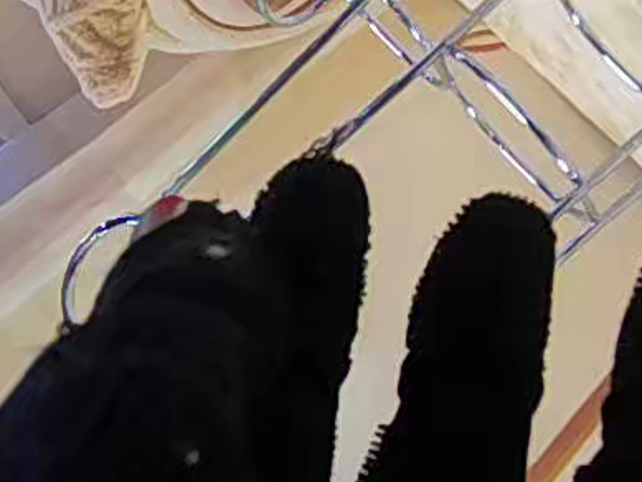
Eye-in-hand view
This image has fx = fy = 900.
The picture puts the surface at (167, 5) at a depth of 0.569 m.
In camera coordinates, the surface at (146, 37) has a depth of 0.568 m.
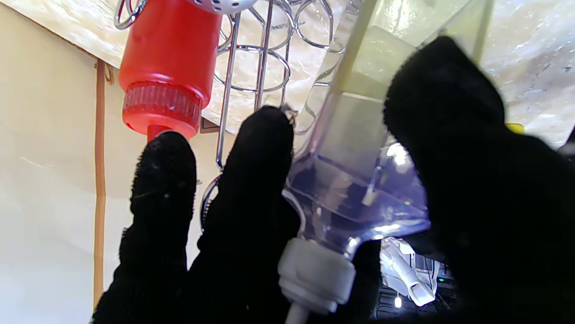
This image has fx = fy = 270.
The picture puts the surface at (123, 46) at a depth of 0.301 m.
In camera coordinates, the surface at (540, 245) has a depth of 0.048 m.
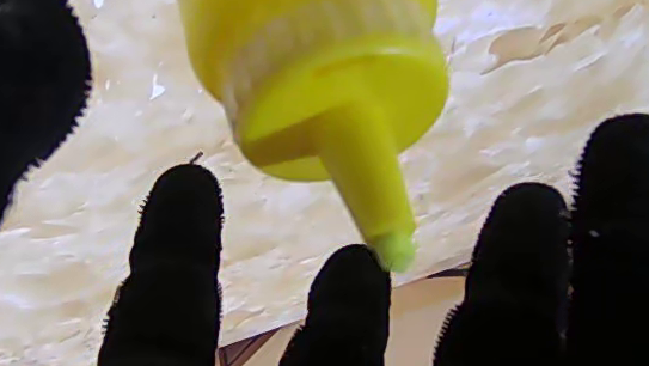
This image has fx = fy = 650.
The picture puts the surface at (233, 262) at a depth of 0.426 m.
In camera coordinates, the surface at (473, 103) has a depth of 0.351 m.
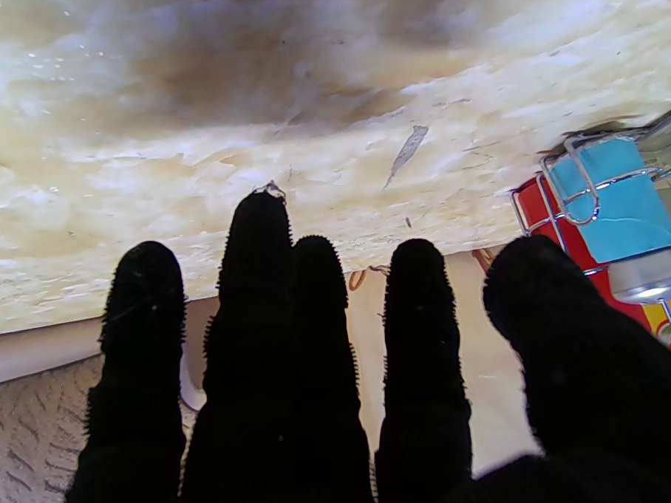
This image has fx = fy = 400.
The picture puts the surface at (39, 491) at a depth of 0.320 m.
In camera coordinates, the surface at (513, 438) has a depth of 0.425 m.
